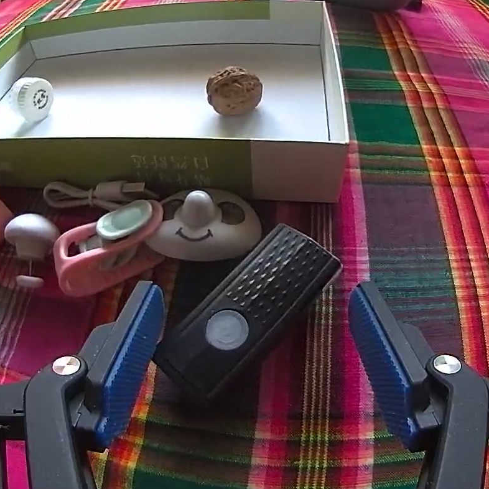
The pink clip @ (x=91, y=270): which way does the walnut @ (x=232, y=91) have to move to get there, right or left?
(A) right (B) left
(B)
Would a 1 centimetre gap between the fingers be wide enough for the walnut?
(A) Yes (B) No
(B)
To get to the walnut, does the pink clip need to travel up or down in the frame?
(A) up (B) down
(A)
